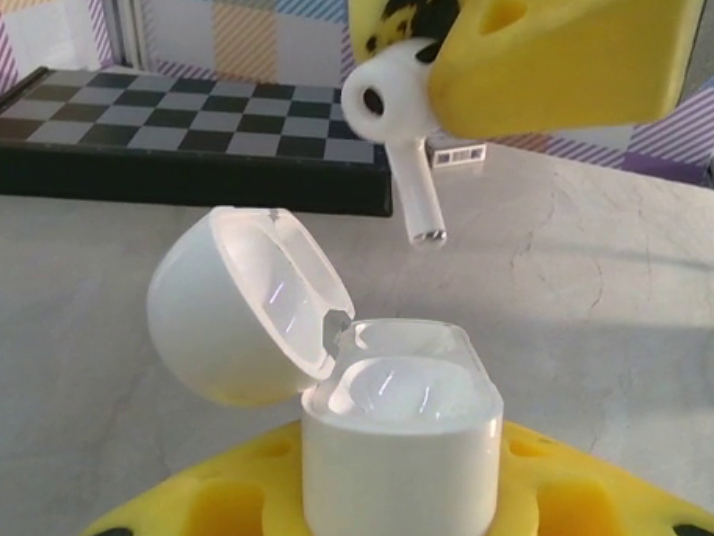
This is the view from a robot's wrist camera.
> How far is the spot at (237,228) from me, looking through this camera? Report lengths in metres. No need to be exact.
Maybe 0.07 m.
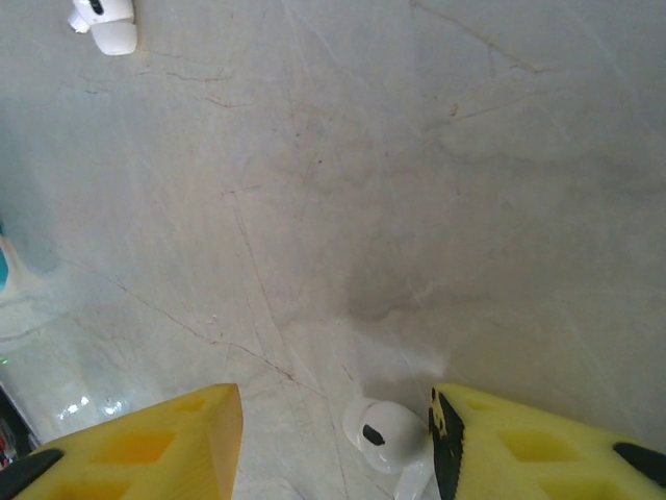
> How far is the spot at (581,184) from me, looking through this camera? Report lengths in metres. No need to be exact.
Maybe 0.07 m.
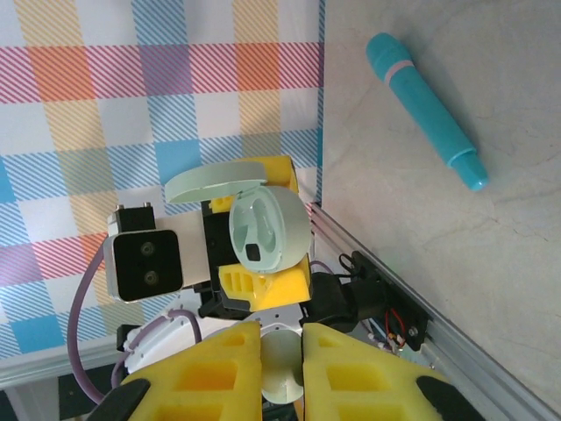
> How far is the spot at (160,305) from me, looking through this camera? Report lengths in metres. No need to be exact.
Maybe 0.80 m.
